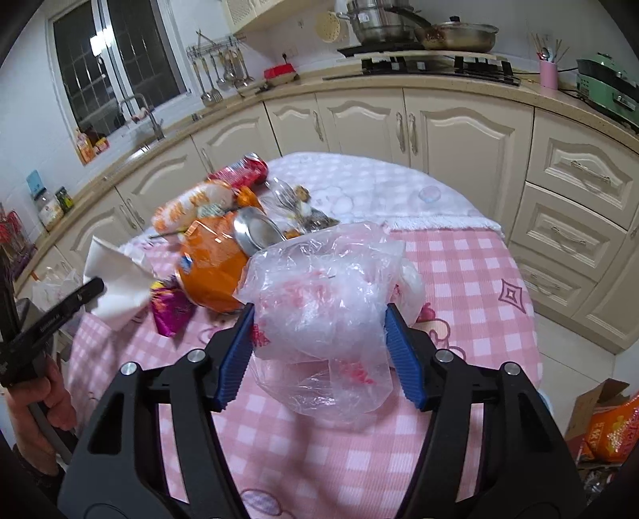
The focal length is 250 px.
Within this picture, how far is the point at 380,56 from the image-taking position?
0.694m

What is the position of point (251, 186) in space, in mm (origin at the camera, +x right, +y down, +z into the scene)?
(-102, -87, 342)

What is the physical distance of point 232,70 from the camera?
1385 mm

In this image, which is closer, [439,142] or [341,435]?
[341,435]

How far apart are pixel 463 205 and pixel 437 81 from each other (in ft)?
1.780

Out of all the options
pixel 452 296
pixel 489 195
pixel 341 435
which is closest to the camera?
pixel 341 435

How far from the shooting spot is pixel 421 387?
0.065 m

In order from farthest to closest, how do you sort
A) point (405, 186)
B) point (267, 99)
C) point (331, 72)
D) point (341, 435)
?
point (331, 72) → point (267, 99) → point (405, 186) → point (341, 435)

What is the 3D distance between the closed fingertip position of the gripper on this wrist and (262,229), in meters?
0.102

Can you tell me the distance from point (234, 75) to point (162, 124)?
0.632m

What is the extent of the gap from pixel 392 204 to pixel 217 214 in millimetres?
194

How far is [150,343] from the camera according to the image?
192 mm

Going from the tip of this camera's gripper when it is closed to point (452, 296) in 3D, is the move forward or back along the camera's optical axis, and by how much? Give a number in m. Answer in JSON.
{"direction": "forward", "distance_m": 0.033}

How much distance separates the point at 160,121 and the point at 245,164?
1.377 m

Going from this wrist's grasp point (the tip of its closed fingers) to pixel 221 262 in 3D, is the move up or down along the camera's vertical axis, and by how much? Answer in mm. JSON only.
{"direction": "up", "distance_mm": 23}

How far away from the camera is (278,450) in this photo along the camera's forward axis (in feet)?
0.363

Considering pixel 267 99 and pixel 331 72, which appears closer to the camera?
pixel 267 99

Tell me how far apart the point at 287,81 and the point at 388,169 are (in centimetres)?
164.6

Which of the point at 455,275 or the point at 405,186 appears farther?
the point at 405,186

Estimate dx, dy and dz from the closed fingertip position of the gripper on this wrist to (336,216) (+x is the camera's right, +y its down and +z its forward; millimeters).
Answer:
(15, -69, 136)

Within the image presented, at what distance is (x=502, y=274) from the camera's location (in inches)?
6.29

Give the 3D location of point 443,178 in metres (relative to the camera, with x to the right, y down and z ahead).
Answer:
(0.408, -0.227, 0.736)

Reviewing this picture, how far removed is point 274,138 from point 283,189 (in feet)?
3.960

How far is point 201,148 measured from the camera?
1.023m

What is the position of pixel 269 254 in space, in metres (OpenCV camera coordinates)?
(-0.030, 0.005, 0.139)

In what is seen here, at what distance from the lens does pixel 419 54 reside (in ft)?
1.924

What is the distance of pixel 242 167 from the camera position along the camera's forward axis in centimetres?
37.7
